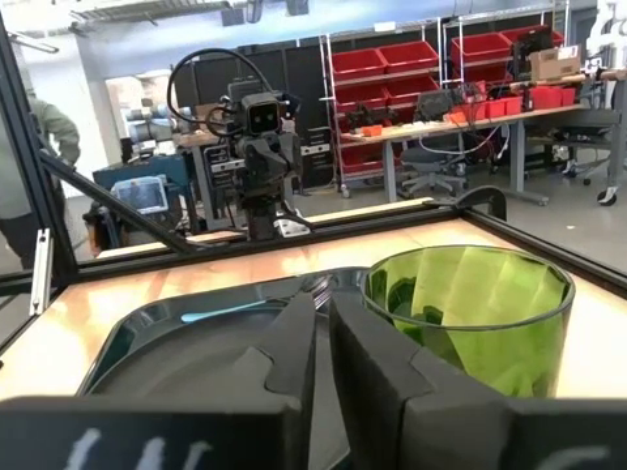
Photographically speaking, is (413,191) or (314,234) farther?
(413,191)

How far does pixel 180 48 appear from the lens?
3.690 m

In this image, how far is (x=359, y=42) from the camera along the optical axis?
10.677 ft

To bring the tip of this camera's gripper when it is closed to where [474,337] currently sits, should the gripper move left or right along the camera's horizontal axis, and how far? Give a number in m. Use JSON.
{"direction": "right", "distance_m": 0.054}

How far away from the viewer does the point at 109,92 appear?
3.680m

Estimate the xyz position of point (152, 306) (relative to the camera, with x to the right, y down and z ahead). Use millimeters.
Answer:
(-198, 87, 502)

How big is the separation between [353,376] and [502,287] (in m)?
0.151

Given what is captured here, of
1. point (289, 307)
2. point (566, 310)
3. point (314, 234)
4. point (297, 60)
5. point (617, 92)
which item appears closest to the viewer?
point (289, 307)

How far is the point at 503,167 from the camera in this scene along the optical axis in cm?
338.6

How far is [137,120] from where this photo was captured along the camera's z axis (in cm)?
210.7

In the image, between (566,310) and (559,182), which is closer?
(566,310)

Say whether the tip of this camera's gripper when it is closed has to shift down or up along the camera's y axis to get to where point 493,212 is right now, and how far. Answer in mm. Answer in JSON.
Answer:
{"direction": "up", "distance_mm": 56}

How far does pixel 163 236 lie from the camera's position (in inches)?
26.03

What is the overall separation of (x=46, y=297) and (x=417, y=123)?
8.486 feet

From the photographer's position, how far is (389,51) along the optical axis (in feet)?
10.535

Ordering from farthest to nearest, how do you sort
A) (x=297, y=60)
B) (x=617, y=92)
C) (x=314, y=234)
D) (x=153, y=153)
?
(x=297, y=60), (x=617, y=92), (x=153, y=153), (x=314, y=234)

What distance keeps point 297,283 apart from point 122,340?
0.700 feet

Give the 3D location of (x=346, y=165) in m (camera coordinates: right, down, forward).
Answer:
(0.252, -0.549, 3.347)

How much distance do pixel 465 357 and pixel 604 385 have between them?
25.0cm

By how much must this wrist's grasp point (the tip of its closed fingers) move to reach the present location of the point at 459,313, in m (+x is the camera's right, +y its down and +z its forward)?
(0.072, 0.022, 0.111)

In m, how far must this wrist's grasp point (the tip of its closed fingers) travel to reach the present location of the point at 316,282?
0.425

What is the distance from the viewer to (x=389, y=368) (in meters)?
0.067

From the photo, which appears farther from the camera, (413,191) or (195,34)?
(195,34)

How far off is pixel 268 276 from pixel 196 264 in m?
0.143

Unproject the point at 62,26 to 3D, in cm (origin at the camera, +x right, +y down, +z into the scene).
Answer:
(-216.9, -180.0, 343.8)

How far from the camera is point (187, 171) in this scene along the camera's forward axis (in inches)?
85.41

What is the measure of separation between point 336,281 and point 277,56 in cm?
302.1
